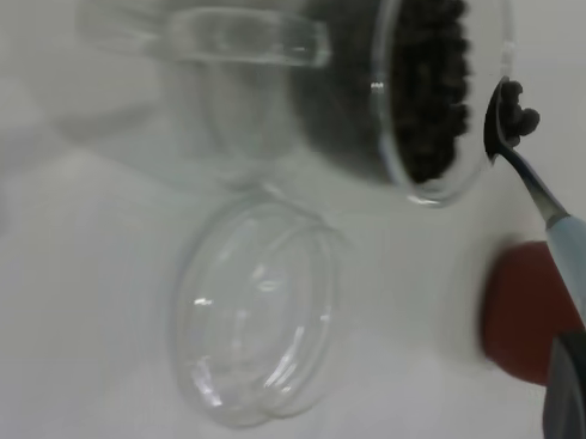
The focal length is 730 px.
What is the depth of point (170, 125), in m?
0.243
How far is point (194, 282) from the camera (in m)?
0.261
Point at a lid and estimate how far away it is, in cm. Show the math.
Pixel: (258, 299)
Endpoints: (252, 424), (261, 193)
Size in pixels = √((261 - 252)² + (424 - 193)²) = 231 px
True size ≈ 9.5 cm
Depth = focal length · true size / size in pixels = 730 · 9.5 / 231 = 30.0 cm
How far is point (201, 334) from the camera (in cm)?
26.7
